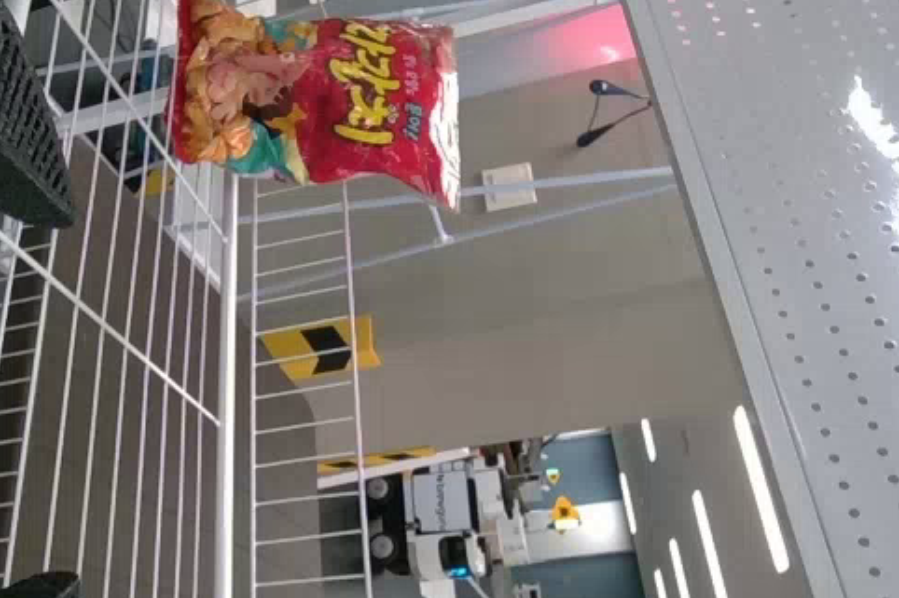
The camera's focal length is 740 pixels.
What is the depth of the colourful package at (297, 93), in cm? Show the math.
Real size ~ 20.9 cm
Opposite edges: (177, 75), (455, 118)
Size in pixels = sqrt((455 - 177)**2 + (118 - 75)**2) = 281 px
Distance from the camera = focal length * real size / size in pixels = 740 * 20.9 / 281 = 55.0 cm
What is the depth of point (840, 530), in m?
0.395
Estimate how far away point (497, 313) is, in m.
1.647
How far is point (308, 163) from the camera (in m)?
0.547
